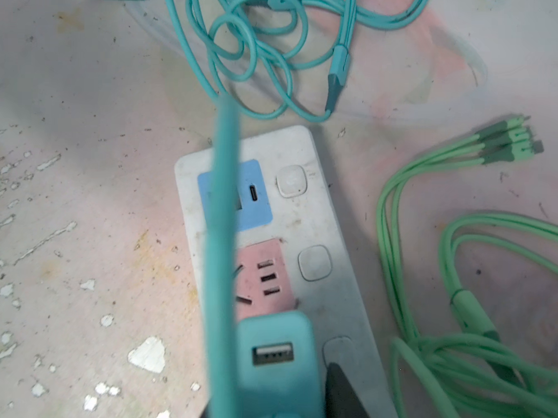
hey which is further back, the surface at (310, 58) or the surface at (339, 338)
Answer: The surface at (310, 58).
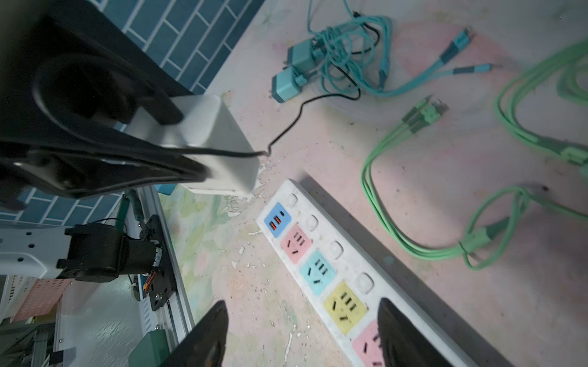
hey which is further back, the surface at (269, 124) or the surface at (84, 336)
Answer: The surface at (84, 336).
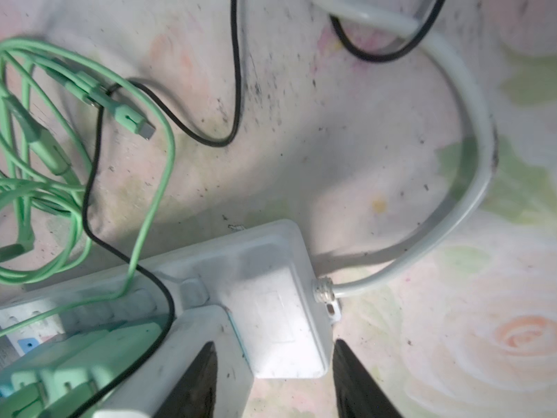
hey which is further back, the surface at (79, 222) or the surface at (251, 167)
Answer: The surface at (79, 222).
